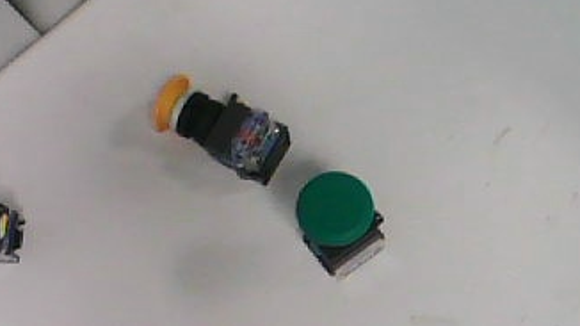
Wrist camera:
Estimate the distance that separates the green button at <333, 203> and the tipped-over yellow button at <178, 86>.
approximately 14.0 centimeters
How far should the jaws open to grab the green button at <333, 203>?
approximately 3.7 centimeters
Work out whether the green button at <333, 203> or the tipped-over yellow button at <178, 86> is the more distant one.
the tipped-over yellow button
